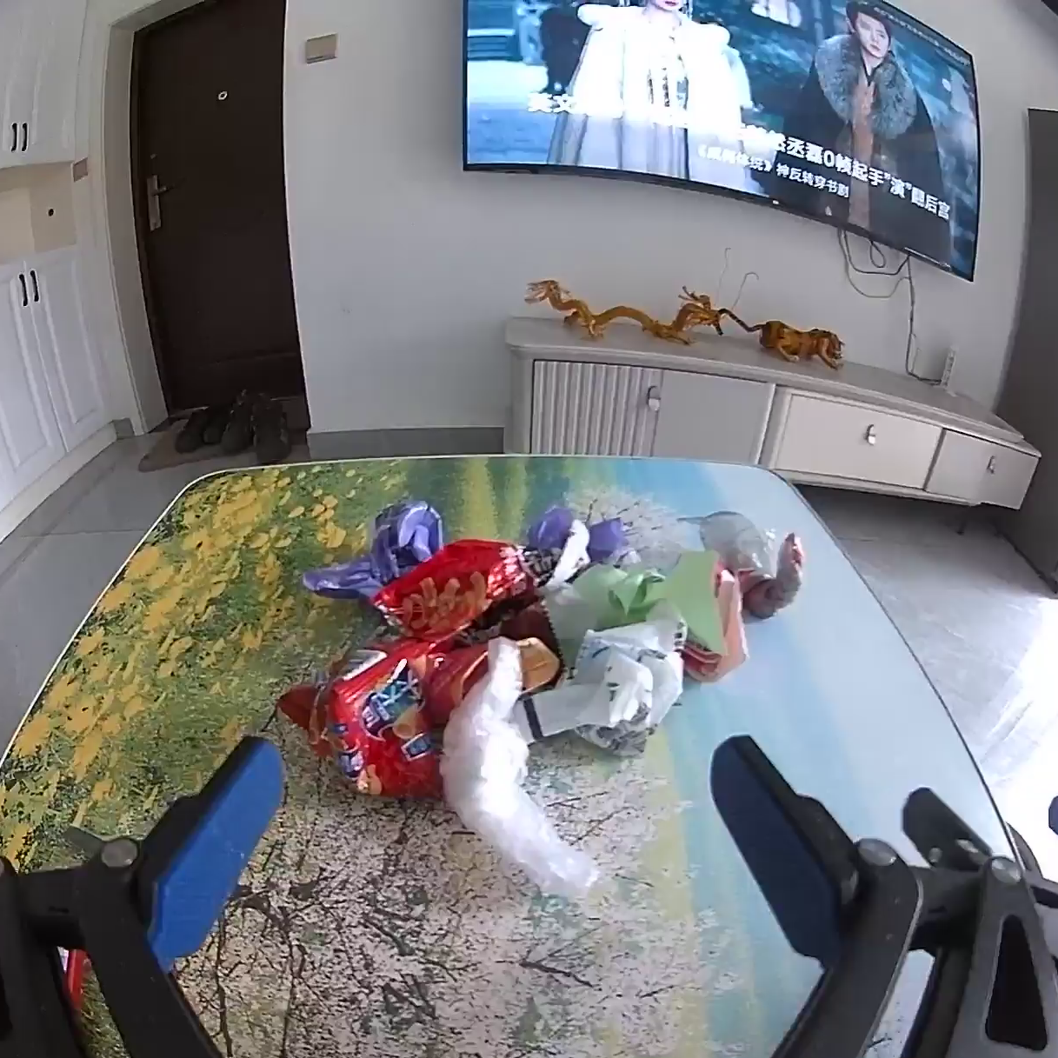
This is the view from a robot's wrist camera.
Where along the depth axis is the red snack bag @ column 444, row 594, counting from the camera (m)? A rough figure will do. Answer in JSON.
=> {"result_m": 0.25}
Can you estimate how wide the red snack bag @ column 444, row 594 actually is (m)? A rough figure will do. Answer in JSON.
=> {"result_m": 0.04}
